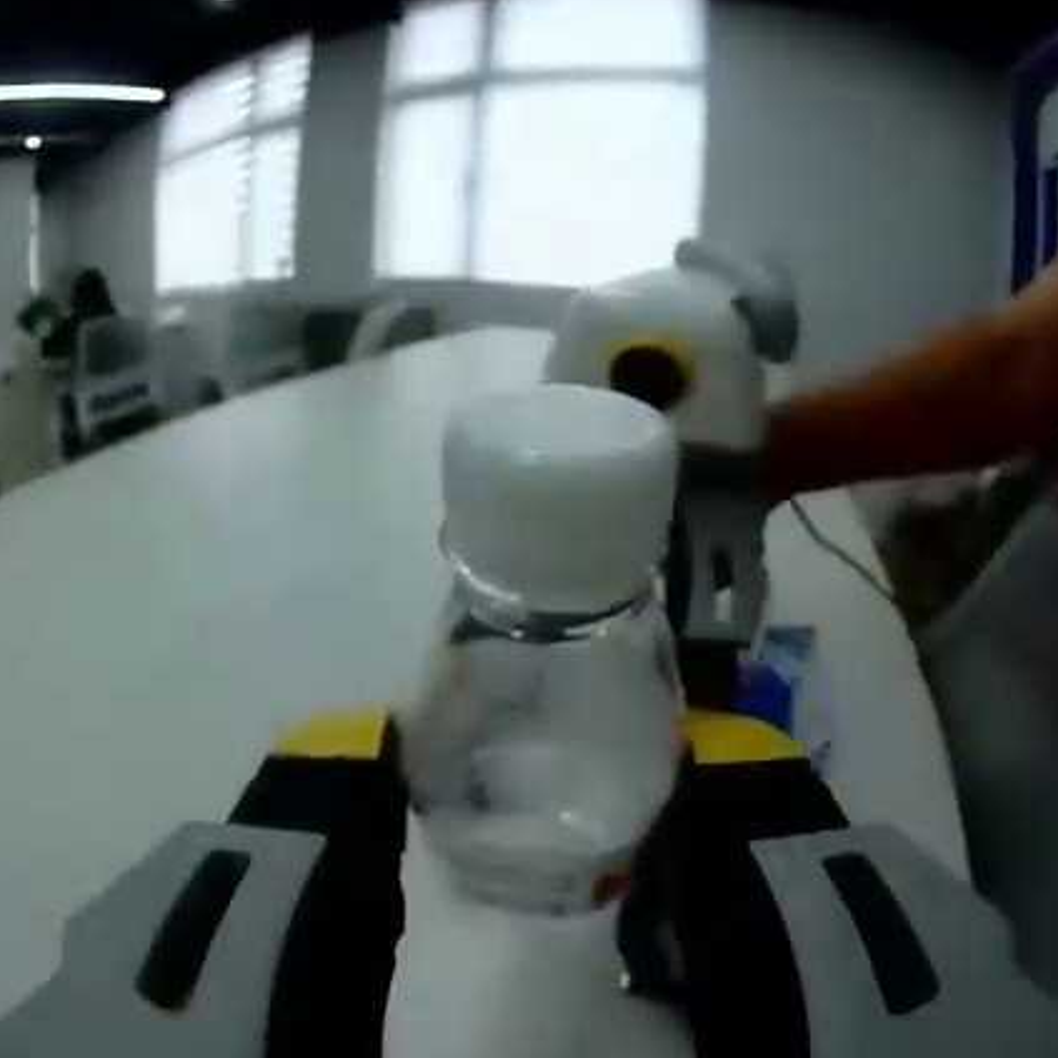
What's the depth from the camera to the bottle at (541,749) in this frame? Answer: 2.9 inches
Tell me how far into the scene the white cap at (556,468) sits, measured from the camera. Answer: 2.5 inches
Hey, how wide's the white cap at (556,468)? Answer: 1.2 inches
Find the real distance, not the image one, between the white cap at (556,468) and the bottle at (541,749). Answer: 1.7 inches
